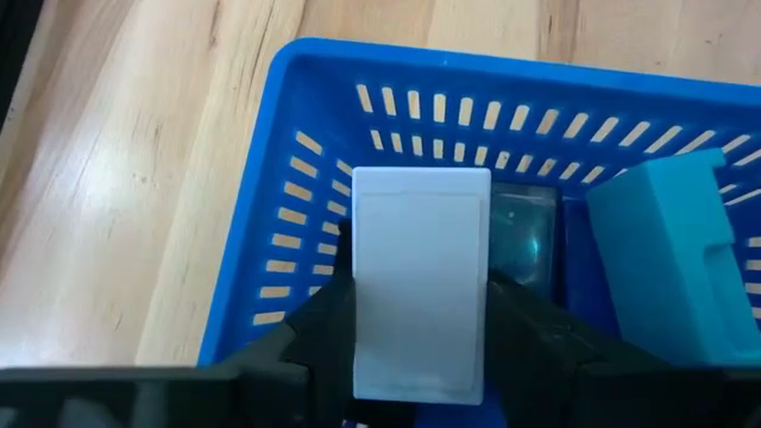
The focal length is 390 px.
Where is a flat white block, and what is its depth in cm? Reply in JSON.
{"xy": [422, 285], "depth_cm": 9.7}
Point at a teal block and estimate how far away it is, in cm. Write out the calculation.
Position in the image: (672, 263)
Edge pixels: (609, 283), (733, 257)
Size in the image = sqrt((733 - 609)**2 + (283 - 257)**2) = 127 px
Physical size ~ 2.7 cm
Depth = focal length * physical size / size in the image = 390 * 2.7 / 127 = 8.3 cm
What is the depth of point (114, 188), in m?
0.16
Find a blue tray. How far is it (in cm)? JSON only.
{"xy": [297, 142], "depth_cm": 10.3}
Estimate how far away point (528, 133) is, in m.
0.10
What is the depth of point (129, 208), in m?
0.16
